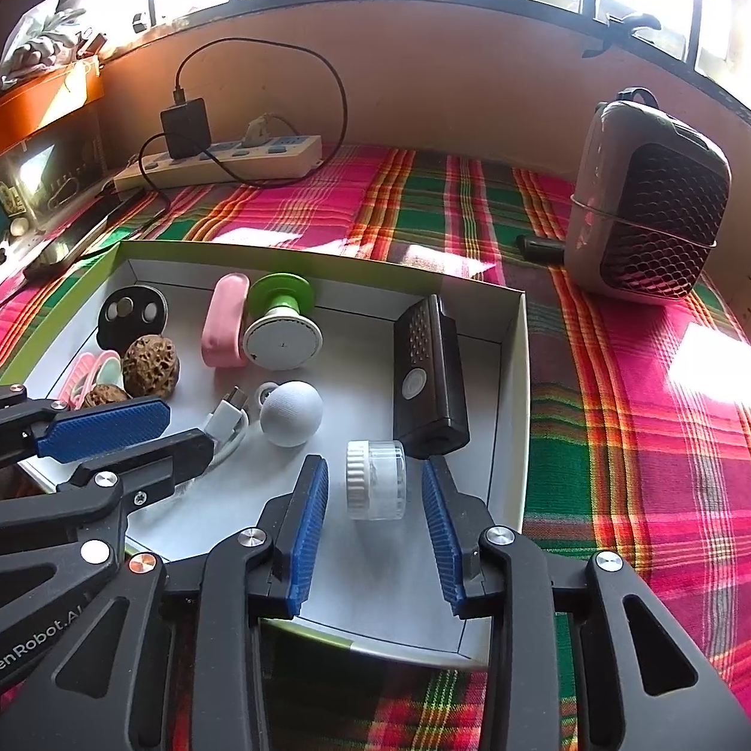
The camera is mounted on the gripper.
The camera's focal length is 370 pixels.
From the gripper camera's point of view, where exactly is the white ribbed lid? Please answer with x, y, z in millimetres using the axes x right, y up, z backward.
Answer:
[1, -33, -109]
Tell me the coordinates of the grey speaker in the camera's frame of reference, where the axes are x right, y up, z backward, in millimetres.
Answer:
[157, 94, -147]
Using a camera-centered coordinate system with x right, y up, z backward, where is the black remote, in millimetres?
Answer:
[21, 0, -134]
